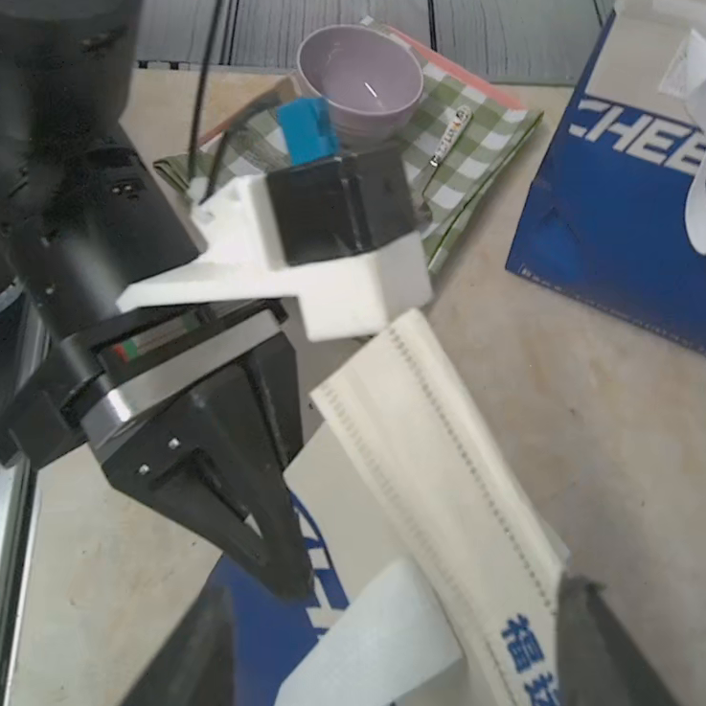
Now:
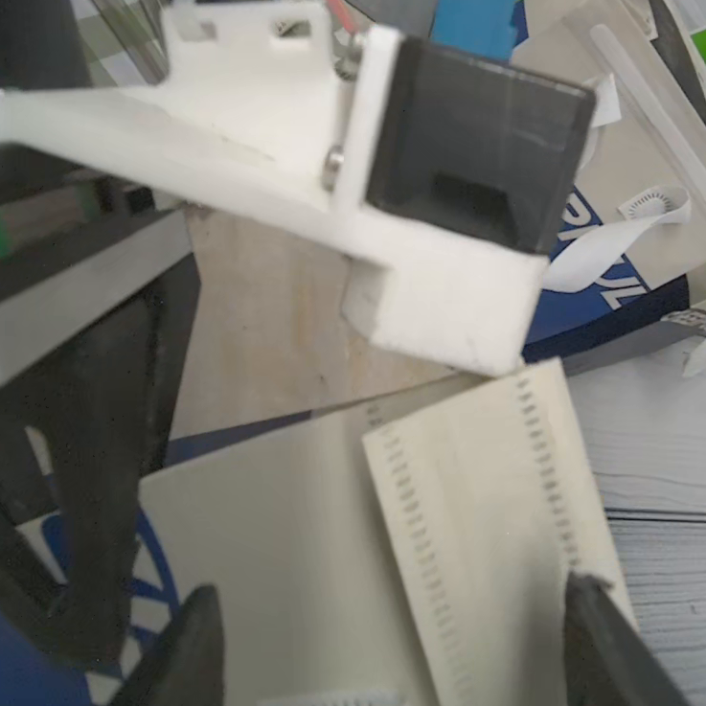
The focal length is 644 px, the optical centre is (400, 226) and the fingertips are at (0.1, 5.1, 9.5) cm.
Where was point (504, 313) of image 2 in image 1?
[363, 293]
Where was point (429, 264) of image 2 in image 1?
[318, 284]
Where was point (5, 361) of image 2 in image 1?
[145, 401]
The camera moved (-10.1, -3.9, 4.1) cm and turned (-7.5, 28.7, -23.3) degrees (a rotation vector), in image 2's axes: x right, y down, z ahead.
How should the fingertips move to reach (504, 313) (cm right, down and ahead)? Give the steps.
Same point in image 1: (363, 293)
Lens distortion: small
Corrected for the turn = (363, 293) rotated by (7.5, -28.7, 23.3) degrees = (-3, 116)
Shift in x = -3 − 504 = -507 px
Pixels from centre = -3 − 400 = -403 px
Depth = (focal length × move right − pixels from centre × move ahead) / shift = (644 × (-10.1) − (-403) × 4.1) / (-507) = (-6504.4 − (-1652.3)) / (-507) = -4852.1 / (-507) = 9.6 cm
Right of the camera = (x − centre x) × depth / focal length = (504 − 400) × 9.6 / 644 = 1.6 cm
Down from the camera = (y − centre y) × depth / focal length = (313 − 226) × 9.6 / 644 = 1.3 cm
From the fingertips = (right, down, depth) − fingertips = (1.6, 1.3, 9.6) − (0.1, 5.1, 9.5) = (1.5, -3.8, 0.1) cm
Between the fingers? no
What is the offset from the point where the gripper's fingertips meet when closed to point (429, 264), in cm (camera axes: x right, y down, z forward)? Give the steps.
Same point in image 1: (318, 284)
Lens distortion: small
Corrected for the turn = (318, 284) rotated by (7.5, -28.7, 23.3) degrees = (-60, 81)
Shift in x = -60 − 429 = -489 px
Pixels from centre = -60 − 400 = -460 px
Depth = (focal length × move right − pixels from centre × move ahead) / shift = (644 × (-10.1) − (-460) × 4.1) / (-489) = (-6504.4 − (-1886)) / (-489) = -4618.4 / (-489) = 9.4 cm
Right of the camera = (x − centre x) × depth / focal length = (429 − 400) × 9.4 / 644 = 0.4 cm
Down from the camera = (y − centre y) × depth / focal length = (264 − 226) × 9.4 / 644 = 0.6 cm
From the fingertips = (right, down, depth) − fingertips = (0.4, 0.6, 9.4) − (0.1, 5.1, 9.5) = (0.3, -4.5, -0.1) cm
Between the fingers? no
